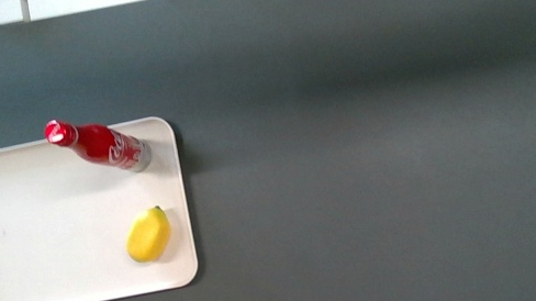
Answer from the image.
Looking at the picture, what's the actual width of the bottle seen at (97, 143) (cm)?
5.0
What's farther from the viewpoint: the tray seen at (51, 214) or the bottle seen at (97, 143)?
tray
